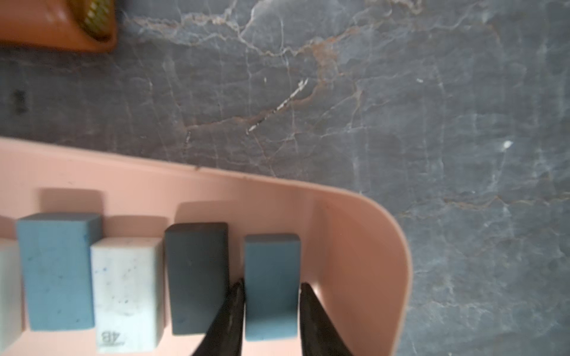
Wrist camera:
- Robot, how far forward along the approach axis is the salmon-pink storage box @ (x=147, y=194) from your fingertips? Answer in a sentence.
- The fingertips would come level with the salmon-pink storage box @ (x=147, y=194) after a forward move of 1.4 cm.
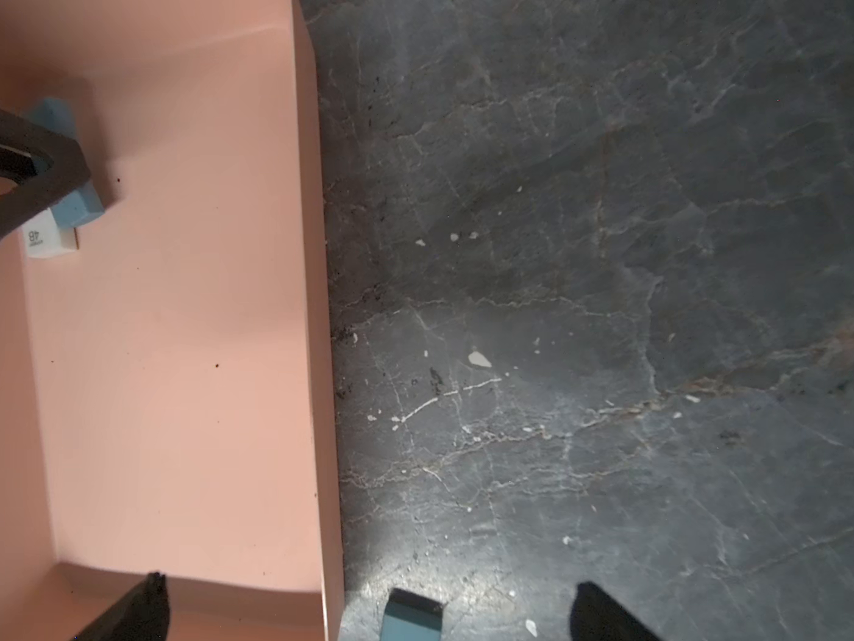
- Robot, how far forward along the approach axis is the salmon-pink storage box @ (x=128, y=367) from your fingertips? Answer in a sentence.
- The fingertips would come level with the salmon-pink storage box @ (x=128, y=367) after a forward move of 12.1 cm.
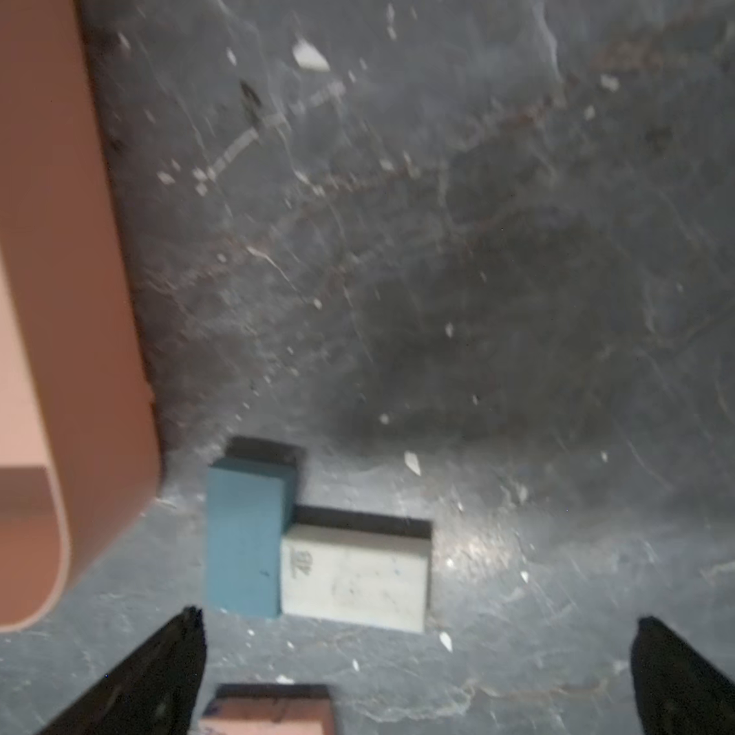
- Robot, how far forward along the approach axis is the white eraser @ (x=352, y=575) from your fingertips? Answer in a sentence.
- The fingertips would come level with the white eraser @ (x=352, y=575) after a forward move of 3.1 cm.
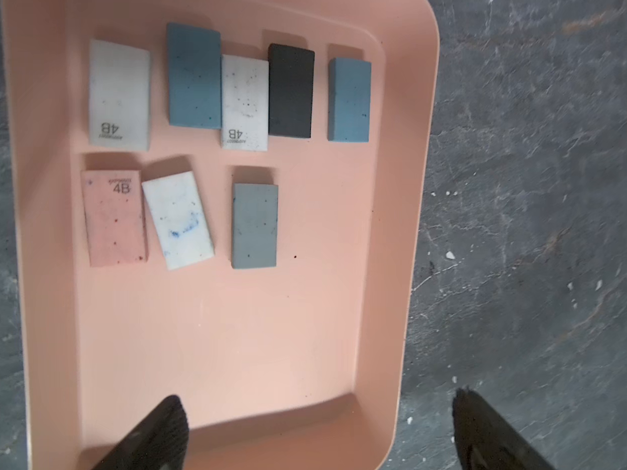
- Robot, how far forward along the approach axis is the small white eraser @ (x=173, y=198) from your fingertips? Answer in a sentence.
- The fingertips would come level with the small white eraser @ (x=173, y=198) after a forward move of 9.6 cm.
